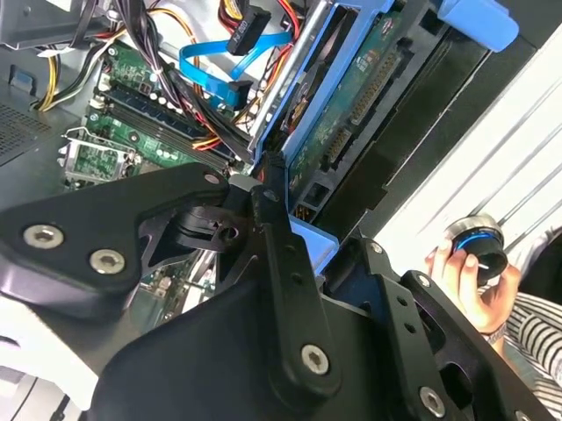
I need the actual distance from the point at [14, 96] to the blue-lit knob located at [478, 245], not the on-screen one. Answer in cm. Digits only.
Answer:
52.4
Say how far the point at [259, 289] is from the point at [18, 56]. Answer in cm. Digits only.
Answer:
39.6
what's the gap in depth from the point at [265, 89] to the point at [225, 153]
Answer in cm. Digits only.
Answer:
10.0
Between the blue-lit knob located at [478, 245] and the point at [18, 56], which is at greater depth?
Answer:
blue-lit knob located at [478, 245]
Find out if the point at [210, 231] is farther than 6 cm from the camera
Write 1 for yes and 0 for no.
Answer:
1
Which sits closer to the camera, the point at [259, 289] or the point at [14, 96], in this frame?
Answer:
point at [259, 289]
